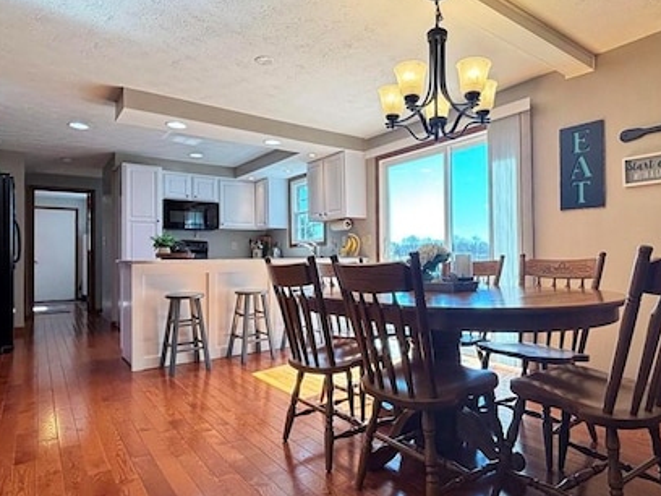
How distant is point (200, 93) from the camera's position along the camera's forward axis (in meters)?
3.97

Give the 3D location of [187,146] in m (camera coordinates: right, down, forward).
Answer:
(-1.82, -1.31, 5.92)

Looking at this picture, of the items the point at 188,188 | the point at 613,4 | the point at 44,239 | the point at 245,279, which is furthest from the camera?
the point at 44,239

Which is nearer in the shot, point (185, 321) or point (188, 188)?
point (185, 321)

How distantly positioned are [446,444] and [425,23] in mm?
2356

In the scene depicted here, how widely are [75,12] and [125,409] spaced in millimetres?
2363

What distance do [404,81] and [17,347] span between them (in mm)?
4969

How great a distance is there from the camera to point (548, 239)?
11.1ft

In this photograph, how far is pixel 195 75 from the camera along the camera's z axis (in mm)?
3577

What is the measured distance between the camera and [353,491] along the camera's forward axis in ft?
5.74

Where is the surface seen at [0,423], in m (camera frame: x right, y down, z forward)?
(-1.84, 0.99, 2.66)

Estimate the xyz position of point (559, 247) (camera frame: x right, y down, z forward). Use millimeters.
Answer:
(1785, -5, 3321)

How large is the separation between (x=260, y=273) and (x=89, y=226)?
4475 millimetres

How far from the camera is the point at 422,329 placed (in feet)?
4.89

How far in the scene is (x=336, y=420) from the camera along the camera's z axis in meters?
2.56

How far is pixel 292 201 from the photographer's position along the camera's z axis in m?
7.24

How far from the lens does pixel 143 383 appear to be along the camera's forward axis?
347cm

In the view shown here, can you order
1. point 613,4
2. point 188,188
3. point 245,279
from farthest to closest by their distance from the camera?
point 188,188
point 245,279
point 613,4

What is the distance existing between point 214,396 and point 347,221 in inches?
121

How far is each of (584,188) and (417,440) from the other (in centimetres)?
226

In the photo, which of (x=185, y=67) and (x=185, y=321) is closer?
(x=185, y=67)

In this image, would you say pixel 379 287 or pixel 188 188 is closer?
pixel 379 287

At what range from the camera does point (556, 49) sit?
2804mm
